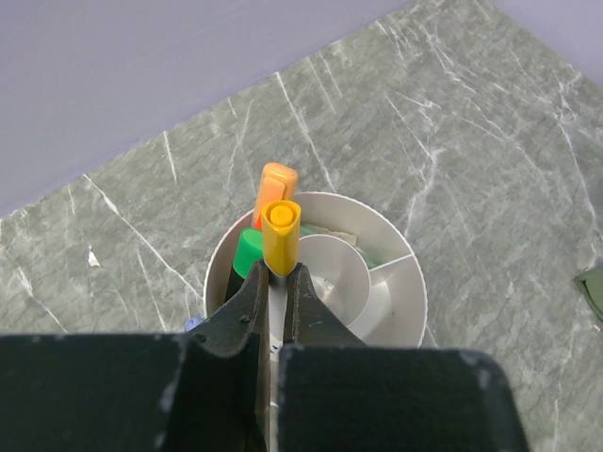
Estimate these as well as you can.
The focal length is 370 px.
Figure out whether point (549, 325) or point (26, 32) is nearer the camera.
point (26, 32)
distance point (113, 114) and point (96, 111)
1.6cm
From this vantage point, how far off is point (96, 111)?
33.4cm
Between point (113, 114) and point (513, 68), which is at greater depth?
point (513, 68)
